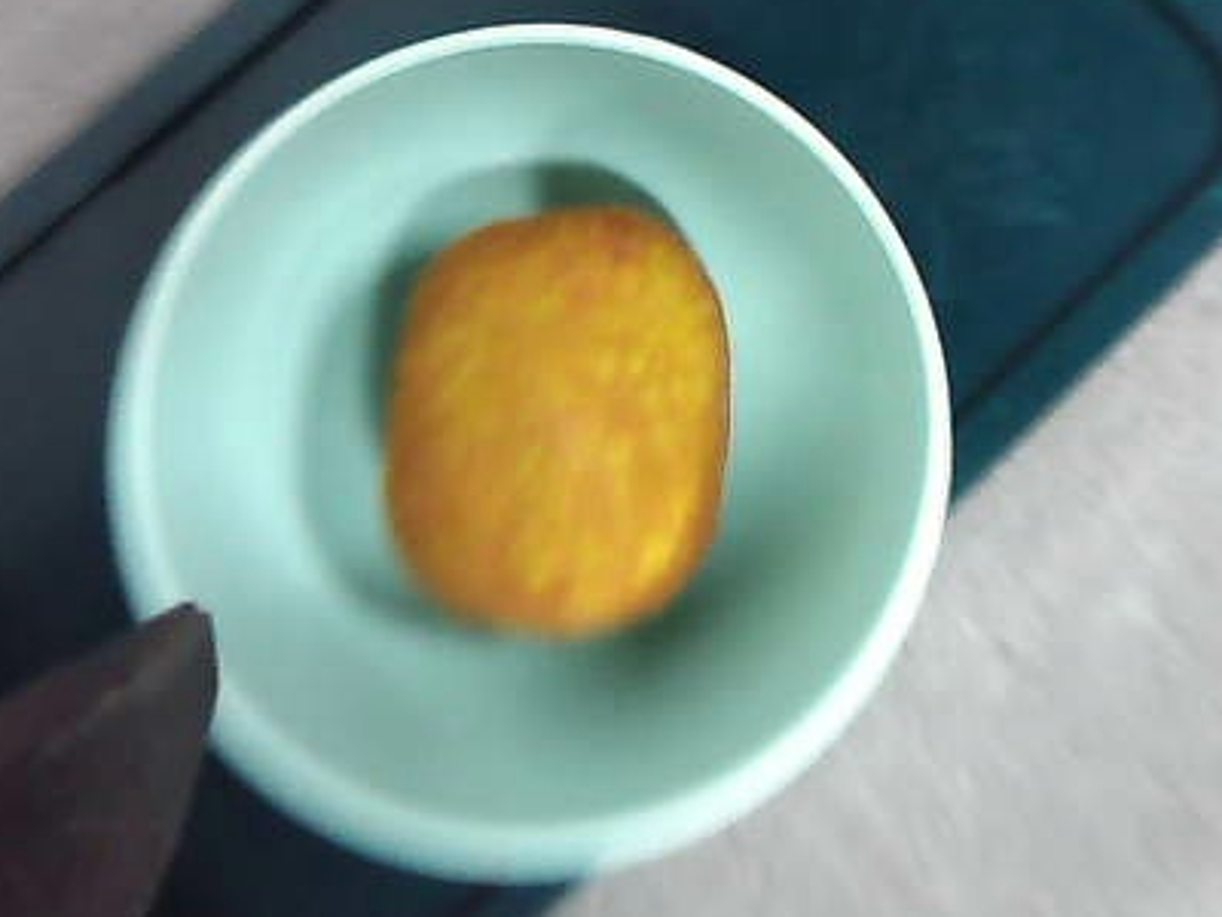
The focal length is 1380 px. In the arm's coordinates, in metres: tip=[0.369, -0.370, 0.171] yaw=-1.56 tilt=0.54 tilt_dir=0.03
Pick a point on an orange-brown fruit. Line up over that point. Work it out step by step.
Orange-brown fruit: pixel (563, 420)
Spot straight below the gripper: (750, 602)
Error right in the picture ≈ -0.029 m
Error up in the picture ≈ 0.028 m
Picture right, in the arm's axes = (cos(yaw), sin(yaw)) = (cos(-1.56), sin(-1.56)) = (0.011, -1.000)
Picture up, in the arm's axes = (-sin(yaw), cos(yaw)) = (1.000, 0.011)
Move = error right × picture right + error up × picture up = -0.029 × (0.011, -1.000) + 0.028 × (1.000, 0.011) = (0.028, 0.029) m
Goal = tip + move = (0.369, -0.370) + (0.028, 0.029) = (0.397, -0.341) m
Distance to move = √(0.028² + 0.029²) = 0.040 m
Lined up before the move (within 0.02 m)? 0.040 ≥ 0.02, so no
